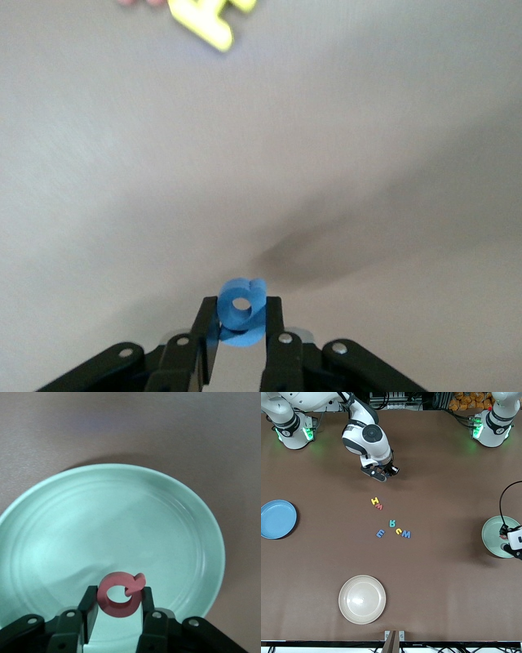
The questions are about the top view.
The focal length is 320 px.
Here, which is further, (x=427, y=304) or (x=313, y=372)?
(x=427, y=304)

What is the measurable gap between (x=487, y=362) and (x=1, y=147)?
32.1cm

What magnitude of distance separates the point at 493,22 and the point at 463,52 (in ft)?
0.057

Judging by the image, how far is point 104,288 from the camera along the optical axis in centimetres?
19.7

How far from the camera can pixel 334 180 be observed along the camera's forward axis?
173mm

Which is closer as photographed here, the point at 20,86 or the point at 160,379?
the point at 160,379

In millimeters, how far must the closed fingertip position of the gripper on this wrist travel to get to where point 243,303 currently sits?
22

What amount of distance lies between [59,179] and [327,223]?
0.504ft

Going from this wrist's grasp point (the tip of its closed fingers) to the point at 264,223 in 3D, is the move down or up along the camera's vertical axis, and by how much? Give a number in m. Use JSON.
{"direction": "up", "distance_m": 0.045}

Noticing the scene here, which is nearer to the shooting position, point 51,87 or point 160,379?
point 160,379

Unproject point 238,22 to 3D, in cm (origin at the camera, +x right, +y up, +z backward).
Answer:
(-1.2, 8.5, -15.2)

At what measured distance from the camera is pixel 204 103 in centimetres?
16.3

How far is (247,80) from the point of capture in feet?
0.523

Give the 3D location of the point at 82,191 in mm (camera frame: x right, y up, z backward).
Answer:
(-103, 3, -179)

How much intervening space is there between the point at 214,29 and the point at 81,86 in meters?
0.078

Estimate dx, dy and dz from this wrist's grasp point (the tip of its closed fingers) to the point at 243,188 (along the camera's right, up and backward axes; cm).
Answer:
(0.0, 6.4, -1.2)

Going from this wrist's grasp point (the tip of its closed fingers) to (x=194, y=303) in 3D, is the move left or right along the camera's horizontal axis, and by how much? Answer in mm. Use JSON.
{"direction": "left", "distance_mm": 32}

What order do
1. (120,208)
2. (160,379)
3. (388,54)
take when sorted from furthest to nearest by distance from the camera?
(120,208)
(388,54)
(160,379)

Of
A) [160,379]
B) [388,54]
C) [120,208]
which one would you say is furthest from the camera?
[120,208]

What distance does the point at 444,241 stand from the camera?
180mm

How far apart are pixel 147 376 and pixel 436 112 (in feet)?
0.570

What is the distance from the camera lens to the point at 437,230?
17.9 centimetres

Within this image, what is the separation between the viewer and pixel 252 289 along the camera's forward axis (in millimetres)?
140

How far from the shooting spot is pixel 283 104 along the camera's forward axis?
6.38 inches

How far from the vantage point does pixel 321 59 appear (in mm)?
155

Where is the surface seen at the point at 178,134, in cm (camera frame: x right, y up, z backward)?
(-4.5, 3.4, -16.8)

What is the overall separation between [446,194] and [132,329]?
0.208 meters
